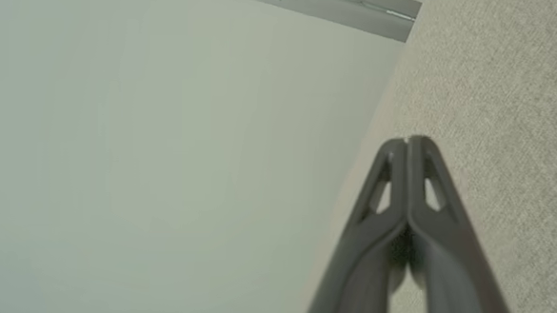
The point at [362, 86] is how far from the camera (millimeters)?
766
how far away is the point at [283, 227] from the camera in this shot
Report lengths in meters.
0.945
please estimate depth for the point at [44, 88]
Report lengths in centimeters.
74.5
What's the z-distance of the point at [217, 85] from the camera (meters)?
0.752
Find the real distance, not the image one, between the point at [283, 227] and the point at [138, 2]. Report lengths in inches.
19.1
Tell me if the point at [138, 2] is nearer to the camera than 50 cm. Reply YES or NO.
NO
